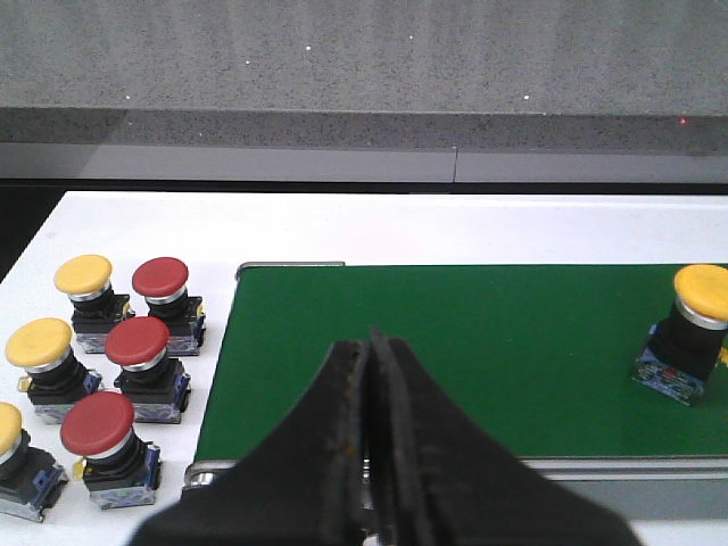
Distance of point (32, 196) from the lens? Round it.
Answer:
61 cm
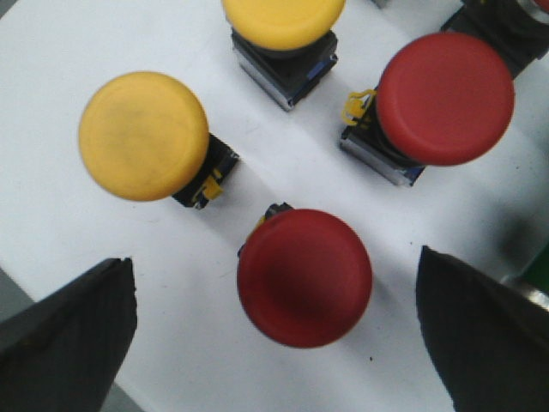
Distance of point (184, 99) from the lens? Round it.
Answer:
12 cm
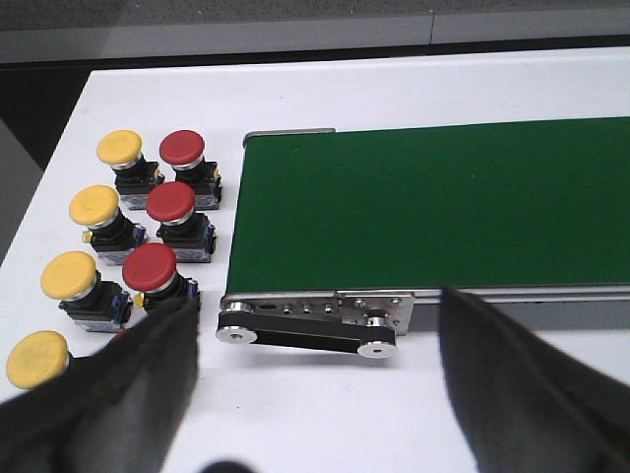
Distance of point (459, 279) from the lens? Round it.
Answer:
32 cm
